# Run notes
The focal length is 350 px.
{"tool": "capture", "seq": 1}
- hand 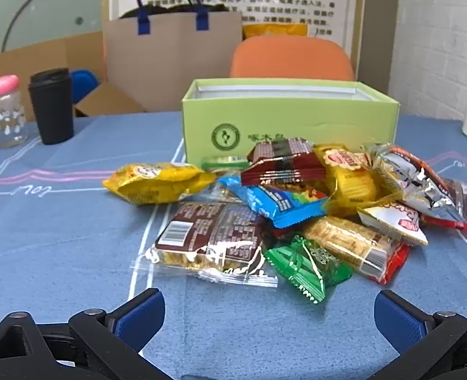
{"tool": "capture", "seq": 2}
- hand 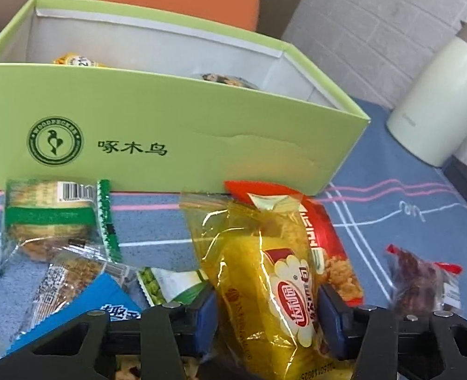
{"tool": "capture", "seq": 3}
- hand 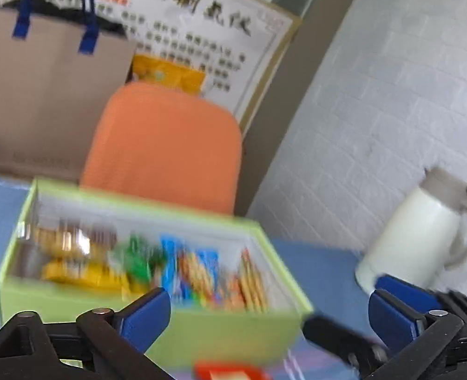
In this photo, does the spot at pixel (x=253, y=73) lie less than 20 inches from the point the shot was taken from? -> No
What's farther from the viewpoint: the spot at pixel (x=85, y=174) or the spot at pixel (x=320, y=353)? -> The spot at pixel (x=85, y=174)
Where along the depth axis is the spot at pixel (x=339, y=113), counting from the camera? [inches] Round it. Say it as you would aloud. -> Thirty-nine inches
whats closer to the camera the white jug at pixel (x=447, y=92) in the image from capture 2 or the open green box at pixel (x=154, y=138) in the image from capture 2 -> The open green box
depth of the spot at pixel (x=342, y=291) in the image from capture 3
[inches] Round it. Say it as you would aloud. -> Twenty-two inches
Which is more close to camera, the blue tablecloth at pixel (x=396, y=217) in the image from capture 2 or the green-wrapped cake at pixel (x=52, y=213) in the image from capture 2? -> The green-wrapped cake
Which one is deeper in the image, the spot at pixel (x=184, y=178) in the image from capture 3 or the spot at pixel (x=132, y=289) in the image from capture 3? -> The spot at pixel (x=184, y=178) in the image from capture 3
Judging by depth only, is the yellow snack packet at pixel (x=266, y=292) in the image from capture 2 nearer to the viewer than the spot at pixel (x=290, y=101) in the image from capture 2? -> Yes
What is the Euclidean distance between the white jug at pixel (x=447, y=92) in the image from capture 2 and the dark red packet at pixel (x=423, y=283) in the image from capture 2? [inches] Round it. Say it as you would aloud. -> Fourteen inches
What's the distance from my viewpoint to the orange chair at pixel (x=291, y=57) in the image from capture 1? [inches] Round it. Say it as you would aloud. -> Thirty-six inches
